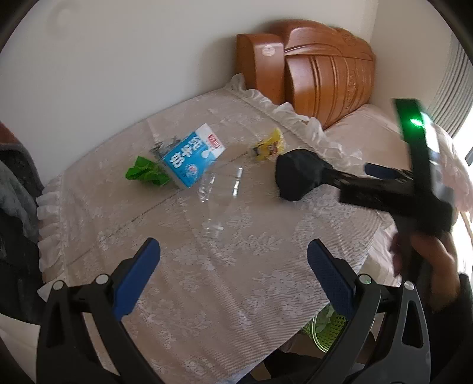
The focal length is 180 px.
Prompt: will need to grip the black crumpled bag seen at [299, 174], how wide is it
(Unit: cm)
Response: 7.7cm

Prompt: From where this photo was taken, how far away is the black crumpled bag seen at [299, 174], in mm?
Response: 283mm

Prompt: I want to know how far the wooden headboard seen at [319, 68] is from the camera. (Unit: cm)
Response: 56.1cm

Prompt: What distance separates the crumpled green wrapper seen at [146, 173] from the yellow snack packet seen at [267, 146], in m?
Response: 0.228m

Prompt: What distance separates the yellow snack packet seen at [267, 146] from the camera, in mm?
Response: 332mm

